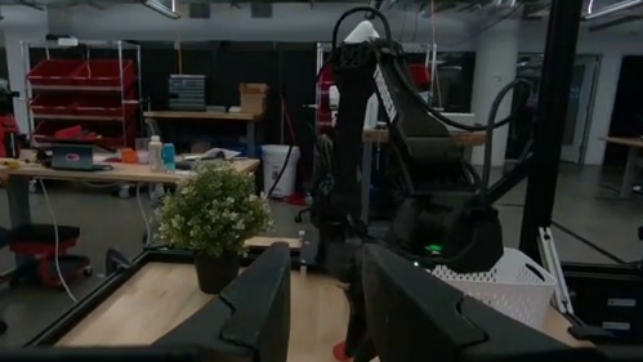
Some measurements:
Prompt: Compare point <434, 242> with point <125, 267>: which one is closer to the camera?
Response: Point <434, 242>.

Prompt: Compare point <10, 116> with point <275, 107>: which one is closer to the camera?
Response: Point <10, 116>.

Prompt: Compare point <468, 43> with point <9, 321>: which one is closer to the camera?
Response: Point <9, 321>.

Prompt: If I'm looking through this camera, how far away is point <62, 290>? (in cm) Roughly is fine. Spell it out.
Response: Two hundred thirty-three centimetres.

